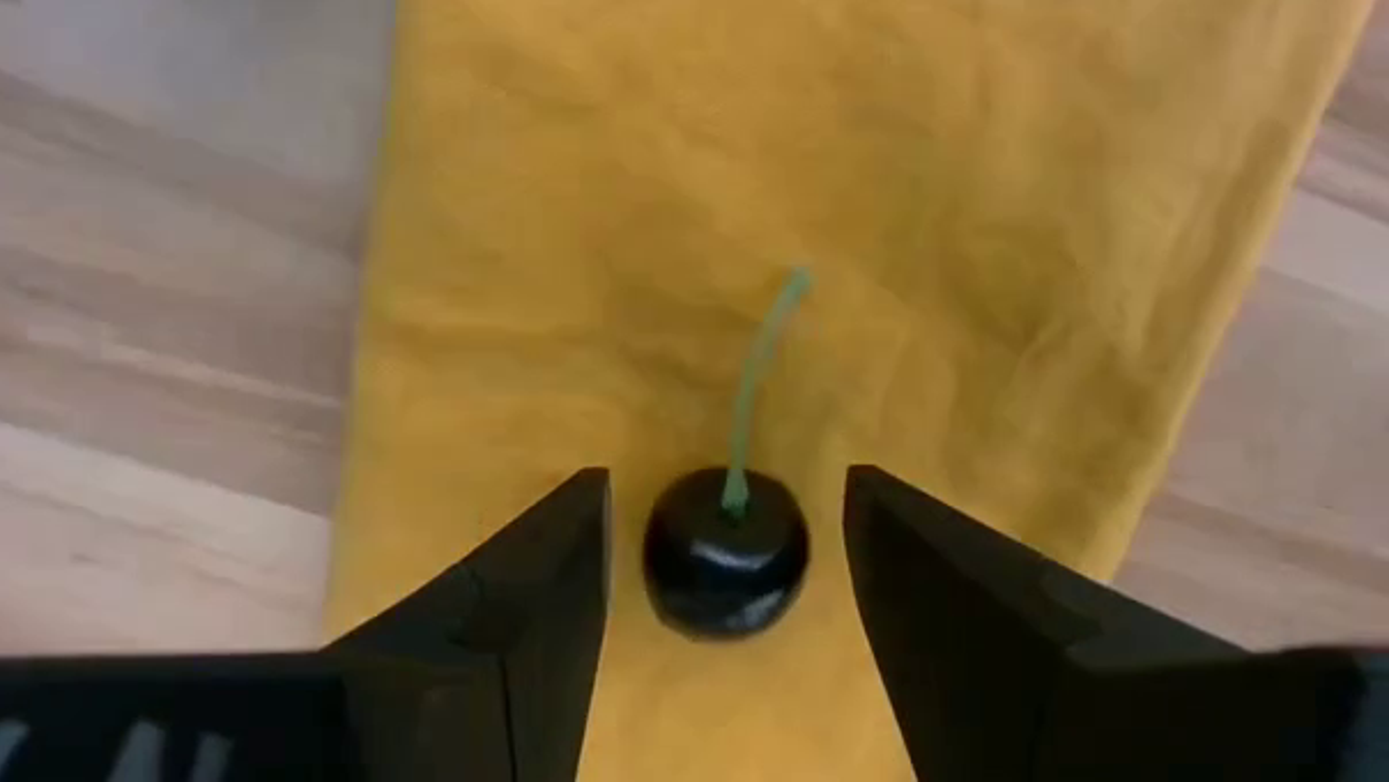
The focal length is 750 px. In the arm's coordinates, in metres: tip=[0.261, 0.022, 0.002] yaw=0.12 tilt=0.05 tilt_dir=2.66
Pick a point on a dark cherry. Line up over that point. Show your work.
Dark cherry: at (725, 546)
Where the gripper would land: (740, 498)
Offset right in the image ≈ -0.003 m
Offset up in the image ≈ -0.006 m
Image right, in the arm's axes = (cos(yaw), sin(yaw)) = (cos(0.12), sin(0.12)) = (0.993, 0.120)
Image up, in the arm's axes = (-sin(yaw), cos(yaw)) = (-0.120, 0.993)
Move = offset right × image right + offset up × image up = -0.003 × (0.993, 0.120) + (-0.006) × (-0.120, 0.993) = (-0.002, -0.006) m
New position = tip + move = (0.261, 0.022) + (-0.002, -0.006) = (0.259, 0.016) m
Distance to move = √((-0.002)² + (-0.006)²) = 0.006 m
Already lined up (within 0.02 m)? 0.006 < 0.02, so yes
